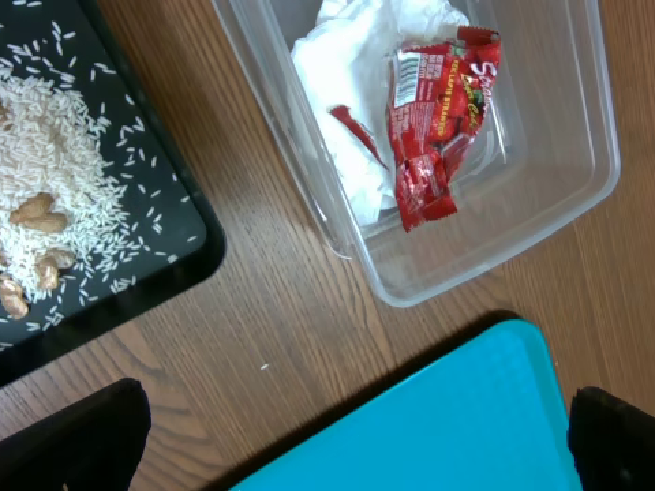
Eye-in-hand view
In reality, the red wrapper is 0.059 meters wide.
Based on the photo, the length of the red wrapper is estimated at 0.123 meters.
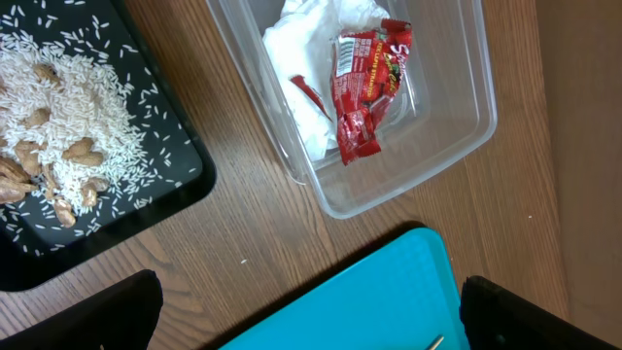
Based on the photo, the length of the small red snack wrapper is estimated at 0.121 meters.
